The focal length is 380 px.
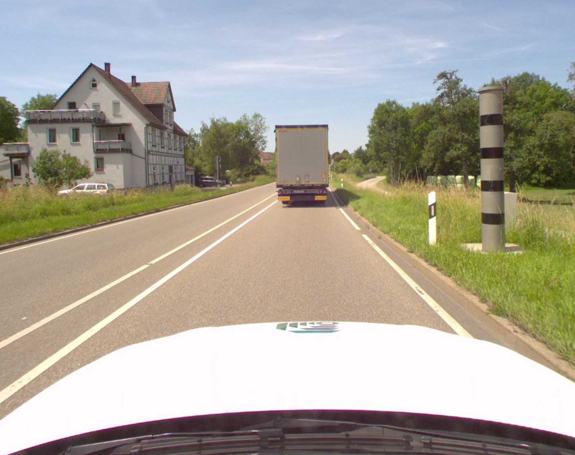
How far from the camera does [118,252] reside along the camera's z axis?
831cm

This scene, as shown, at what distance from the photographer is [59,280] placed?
243 inches

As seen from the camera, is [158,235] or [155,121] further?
[155,121]

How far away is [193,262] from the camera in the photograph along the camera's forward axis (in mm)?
7217

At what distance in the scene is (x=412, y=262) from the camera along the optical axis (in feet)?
22.0

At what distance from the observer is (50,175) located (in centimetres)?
3166

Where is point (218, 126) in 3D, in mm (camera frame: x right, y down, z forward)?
(-13189, -19031, 71994)

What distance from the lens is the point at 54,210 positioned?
45.8 feet

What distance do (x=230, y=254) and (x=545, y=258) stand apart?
534 cm

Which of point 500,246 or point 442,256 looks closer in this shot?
point 442,256

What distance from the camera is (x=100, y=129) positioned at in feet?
134

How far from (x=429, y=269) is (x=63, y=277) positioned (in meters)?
5.59

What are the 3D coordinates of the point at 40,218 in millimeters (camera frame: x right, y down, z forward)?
(-8061, -354, 12934)

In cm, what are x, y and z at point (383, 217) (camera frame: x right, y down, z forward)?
(280, -32, 1120)

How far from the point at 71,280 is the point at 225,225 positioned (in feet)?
20.2

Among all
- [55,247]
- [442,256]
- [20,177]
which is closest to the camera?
[442,256]

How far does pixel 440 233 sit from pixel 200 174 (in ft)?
202

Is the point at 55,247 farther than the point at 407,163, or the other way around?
the point at 407,163

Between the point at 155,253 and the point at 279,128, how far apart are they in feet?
36.5

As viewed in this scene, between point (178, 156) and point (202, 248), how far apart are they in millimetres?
49341

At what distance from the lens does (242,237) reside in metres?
9.86

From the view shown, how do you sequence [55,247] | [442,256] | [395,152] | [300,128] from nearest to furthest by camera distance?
[442,256], [55,247], [300,128], [395,152]

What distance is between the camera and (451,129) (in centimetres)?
4171
